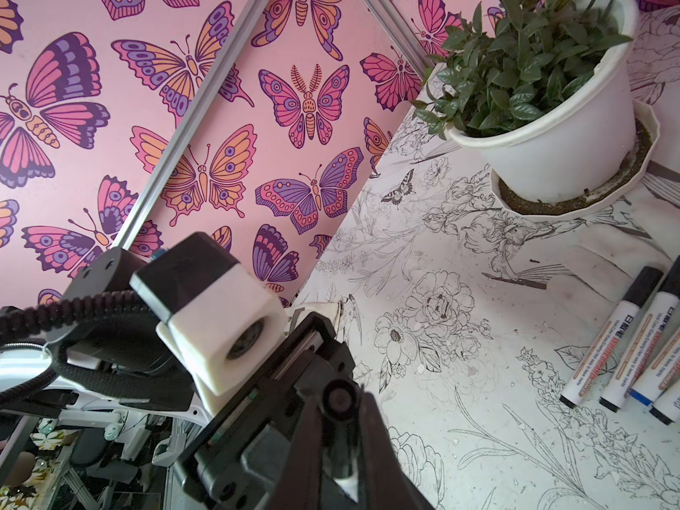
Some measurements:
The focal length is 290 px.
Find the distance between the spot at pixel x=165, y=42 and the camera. 529 mm.
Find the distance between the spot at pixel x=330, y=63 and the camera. 653 mm.
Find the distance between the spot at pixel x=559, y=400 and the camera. 272 mm.
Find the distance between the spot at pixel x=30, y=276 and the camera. 576 mm.
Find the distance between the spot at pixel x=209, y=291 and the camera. 96 mm.
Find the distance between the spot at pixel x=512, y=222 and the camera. 386 mm.
